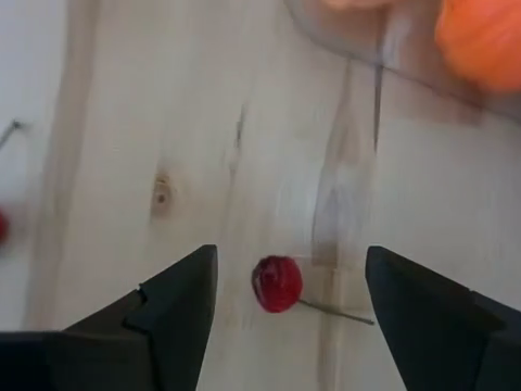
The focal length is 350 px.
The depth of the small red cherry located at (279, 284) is 0.12 m.
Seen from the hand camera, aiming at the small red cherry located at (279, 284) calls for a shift down.
